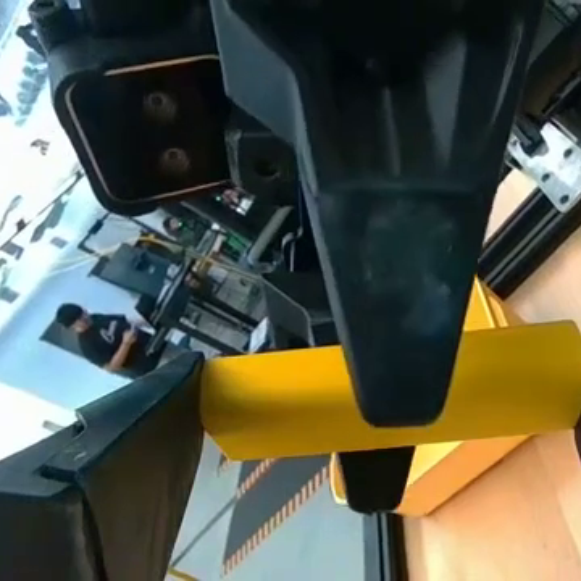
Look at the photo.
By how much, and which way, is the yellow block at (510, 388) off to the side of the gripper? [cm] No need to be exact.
Right 2 cm.
